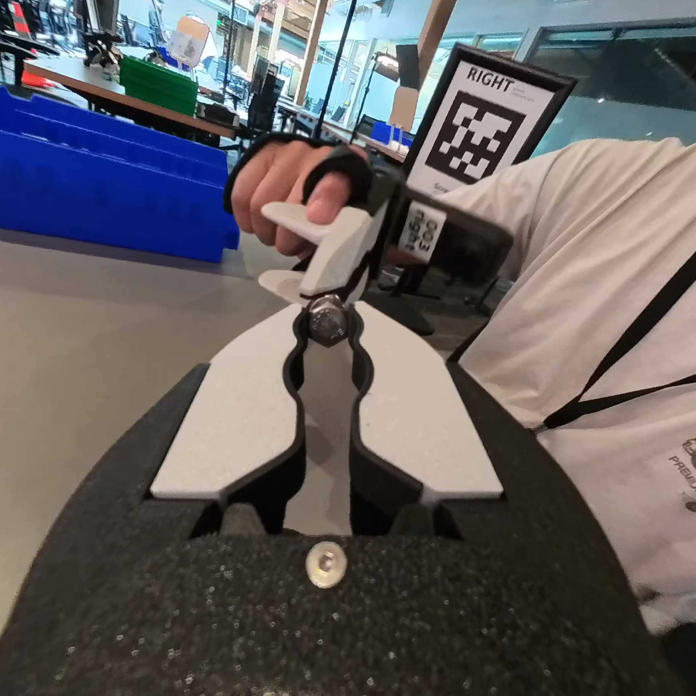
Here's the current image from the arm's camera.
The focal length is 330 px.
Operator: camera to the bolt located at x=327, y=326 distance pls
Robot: It's about 4.9 inches away.
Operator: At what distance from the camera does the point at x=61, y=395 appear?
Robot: Close to 8.7 inches.
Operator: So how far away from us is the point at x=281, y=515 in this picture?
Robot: It's 8.5 inches away.
